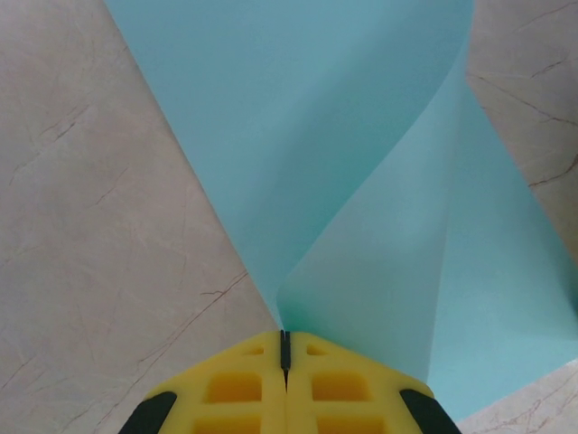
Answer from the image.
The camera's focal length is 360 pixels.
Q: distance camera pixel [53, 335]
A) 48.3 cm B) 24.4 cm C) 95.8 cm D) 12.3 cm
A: D) 12.3 cm
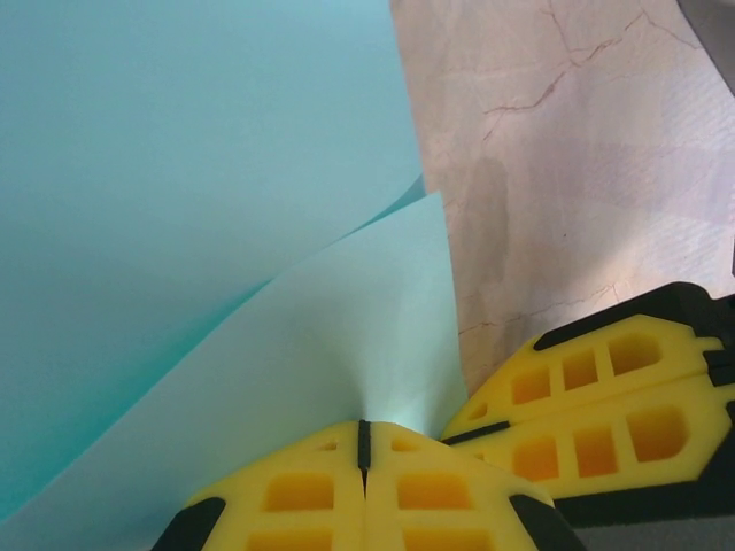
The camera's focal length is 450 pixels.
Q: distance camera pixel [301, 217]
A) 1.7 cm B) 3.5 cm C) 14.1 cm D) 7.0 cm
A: D) 7.0 cm
